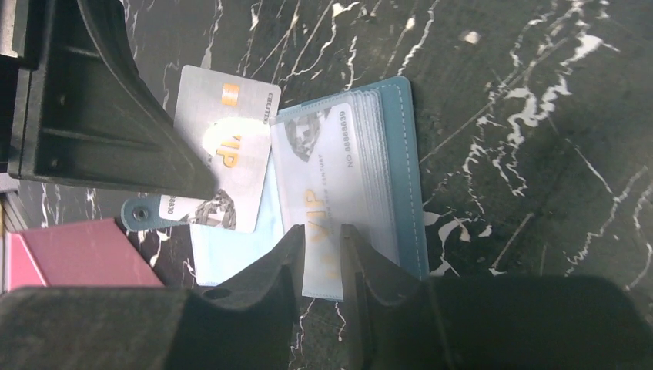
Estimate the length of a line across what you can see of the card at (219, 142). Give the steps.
True size ≈ 8.3 cm
Endpoints: (205, 224), (232, 76)
Size in pixels = √((232 − 205)² + (224 − 76)²) = 150 px
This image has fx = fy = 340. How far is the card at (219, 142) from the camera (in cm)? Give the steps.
Distance = focal length × true size / size in pixels = 340 × 8.3 / 150 = 18.8 cm
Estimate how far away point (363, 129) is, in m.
0.148
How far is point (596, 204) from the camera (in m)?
0.110
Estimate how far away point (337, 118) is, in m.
0.154
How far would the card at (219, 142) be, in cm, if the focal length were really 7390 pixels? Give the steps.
Distance = focal length × true size / size in pixels = 7390 × 8.3 / 150 = 408.9 cm
